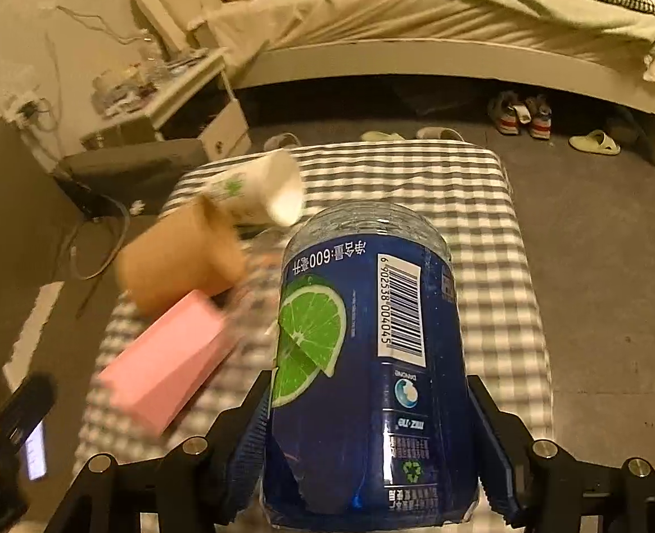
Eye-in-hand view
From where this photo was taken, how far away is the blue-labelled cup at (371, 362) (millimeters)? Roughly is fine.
About 87 millimeters
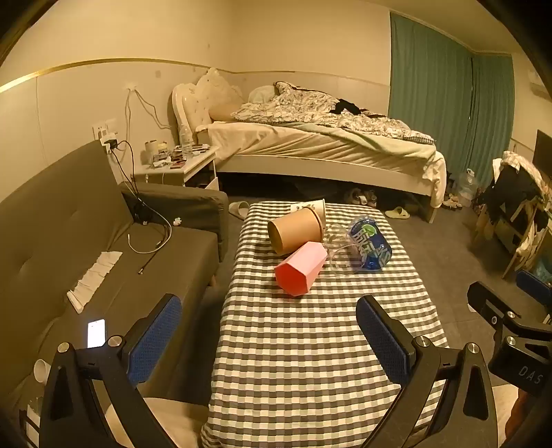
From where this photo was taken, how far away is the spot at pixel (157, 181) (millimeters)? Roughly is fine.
About 1011 millimeters
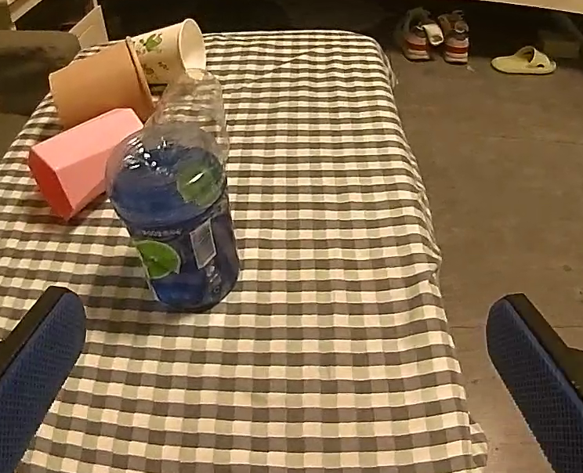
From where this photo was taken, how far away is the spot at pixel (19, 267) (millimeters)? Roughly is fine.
About 343 millimeters
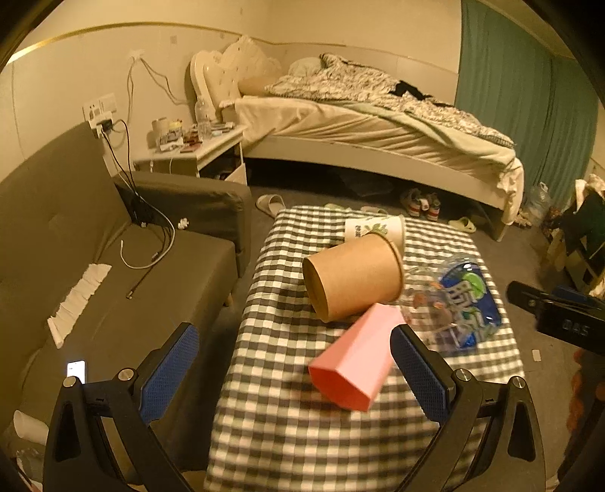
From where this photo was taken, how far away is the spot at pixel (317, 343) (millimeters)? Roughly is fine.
About 238 millimeters
